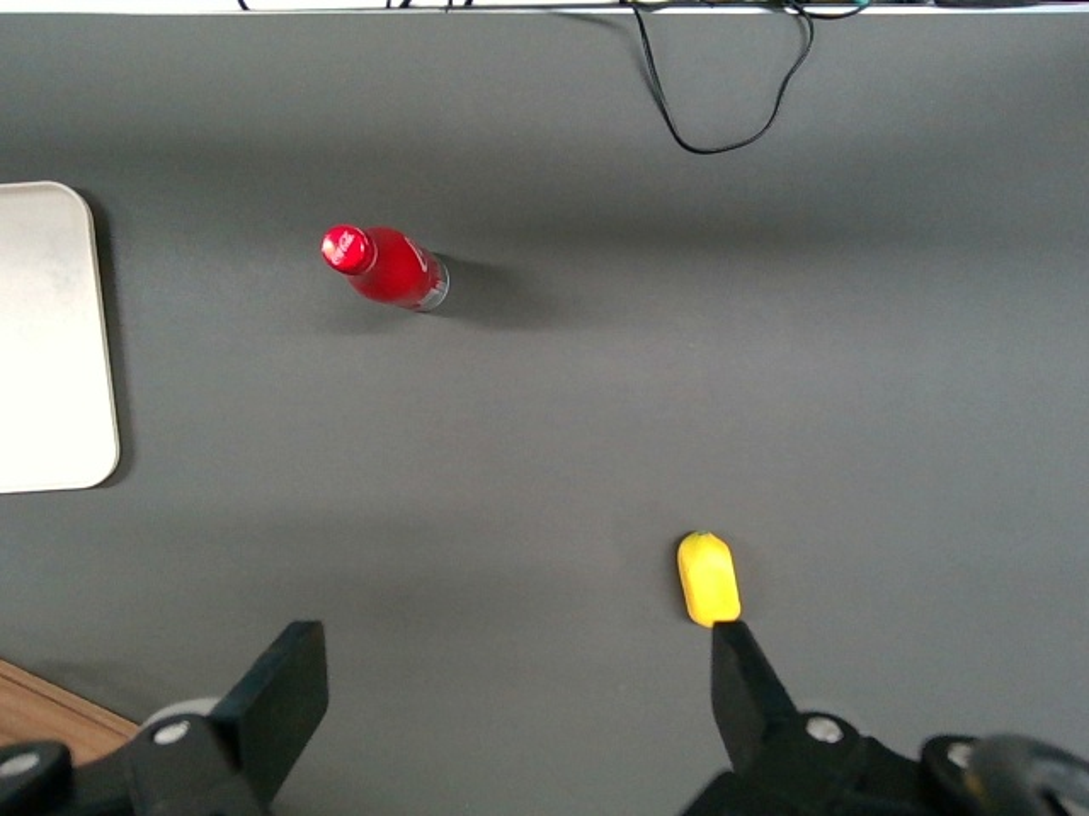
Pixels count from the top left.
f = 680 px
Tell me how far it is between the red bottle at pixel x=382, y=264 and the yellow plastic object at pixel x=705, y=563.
0.365 metres
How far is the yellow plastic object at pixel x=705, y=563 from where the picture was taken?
0.584 metres
